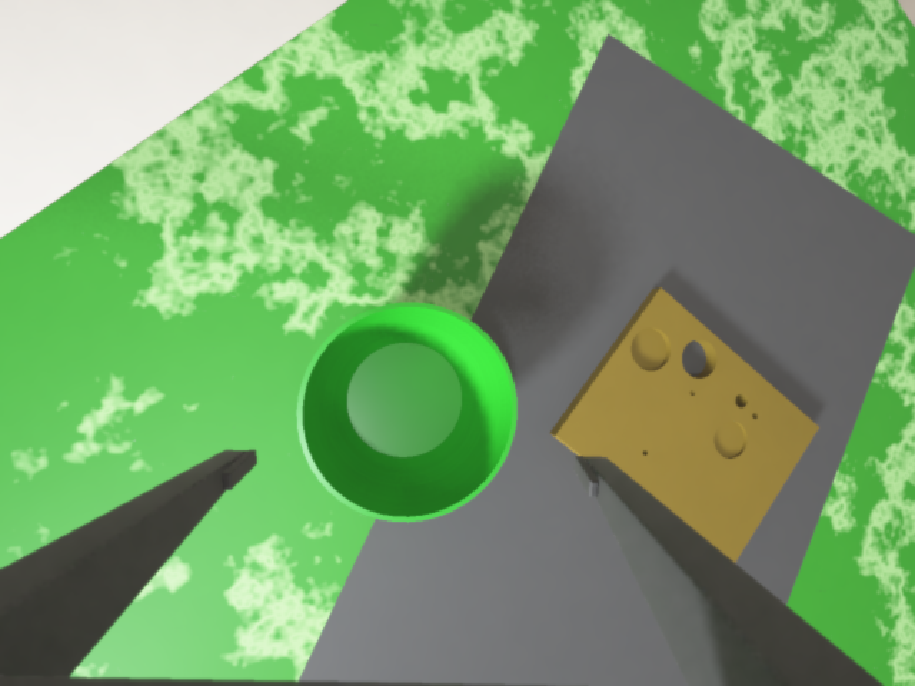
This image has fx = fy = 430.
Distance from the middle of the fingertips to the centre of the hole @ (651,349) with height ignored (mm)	201
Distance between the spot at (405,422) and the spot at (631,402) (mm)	174
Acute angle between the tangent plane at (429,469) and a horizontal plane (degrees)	65
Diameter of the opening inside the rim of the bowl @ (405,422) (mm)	121
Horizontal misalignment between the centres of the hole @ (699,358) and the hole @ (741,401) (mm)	51
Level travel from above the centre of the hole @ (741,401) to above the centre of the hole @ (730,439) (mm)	33
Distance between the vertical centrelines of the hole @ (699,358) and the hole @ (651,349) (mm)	43
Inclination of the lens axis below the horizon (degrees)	80
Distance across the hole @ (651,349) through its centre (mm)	34
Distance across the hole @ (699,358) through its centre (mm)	32
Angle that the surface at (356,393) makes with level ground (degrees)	1
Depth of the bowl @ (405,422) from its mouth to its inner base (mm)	59
